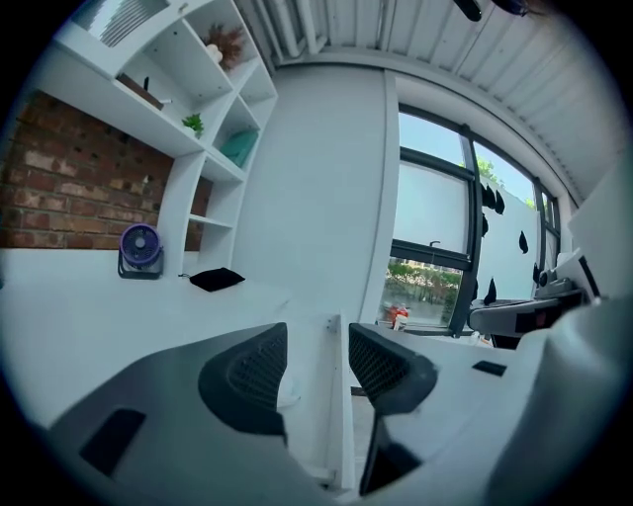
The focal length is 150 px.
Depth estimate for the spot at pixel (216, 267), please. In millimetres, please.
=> Depth: 683 millimetres.
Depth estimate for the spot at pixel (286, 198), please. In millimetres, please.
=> Depth: 823 millimetres.
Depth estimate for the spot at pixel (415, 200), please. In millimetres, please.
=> Depth: 1097 millimetres.
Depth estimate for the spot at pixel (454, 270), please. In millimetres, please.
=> Depth: 1073 millimetres.
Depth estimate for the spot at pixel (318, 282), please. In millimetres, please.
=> Depth: 815 millimetres.
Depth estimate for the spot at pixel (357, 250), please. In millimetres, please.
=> Depth: 812 millimetres.
